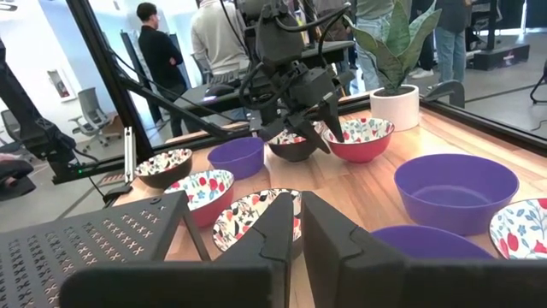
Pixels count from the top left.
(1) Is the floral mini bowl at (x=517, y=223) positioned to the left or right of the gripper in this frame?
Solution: right
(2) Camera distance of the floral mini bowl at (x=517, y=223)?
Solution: approx. 0.235 m
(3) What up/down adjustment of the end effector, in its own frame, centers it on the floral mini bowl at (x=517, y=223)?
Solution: down: 0.082 m
